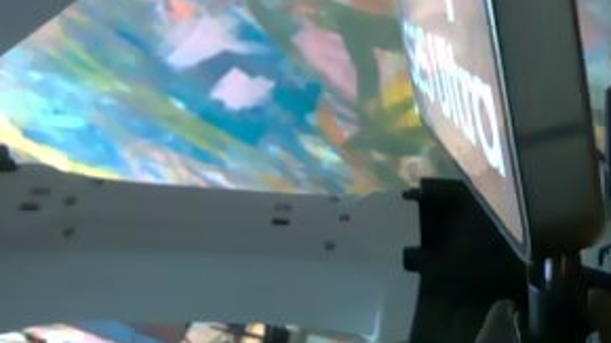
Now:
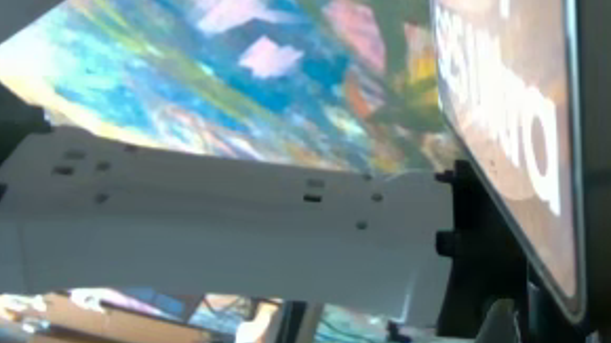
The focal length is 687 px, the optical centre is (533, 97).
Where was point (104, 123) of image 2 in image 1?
[74, 163]
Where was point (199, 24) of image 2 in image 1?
[168, 58]
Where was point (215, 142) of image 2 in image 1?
[190, 176]
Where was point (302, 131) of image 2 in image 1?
[278, 161]
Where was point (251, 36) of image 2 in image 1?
[222, 69]
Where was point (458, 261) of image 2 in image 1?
[426, 276]
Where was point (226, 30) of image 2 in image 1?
[196, 63]
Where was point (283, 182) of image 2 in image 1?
[251, 206]
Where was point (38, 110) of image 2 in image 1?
[3, 149]
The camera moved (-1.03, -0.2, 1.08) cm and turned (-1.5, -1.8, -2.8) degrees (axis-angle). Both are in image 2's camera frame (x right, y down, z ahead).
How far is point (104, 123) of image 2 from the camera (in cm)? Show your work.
Same point in image 1: (74, 163)
Lens distortion: small
Corrected for the turn = (74, 163) rotated by (1.5, 1.8, 2.8) degrees = (103, 122)
Parallax in x = 103 - 104 = -1 px, too small to triangulate
Depth ~ 159.6 cm
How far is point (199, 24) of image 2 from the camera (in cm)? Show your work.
Same point in image 1: (168, 58)
Lens distortion: small
Corrected for the turn = (168, 58) rotated by (1.5, 1.8, 2.8) degrees = (197, 24)
Parallax in x = 197 - 199 = -2 px, too small to triangulate
Depth ~ 123.4 cm
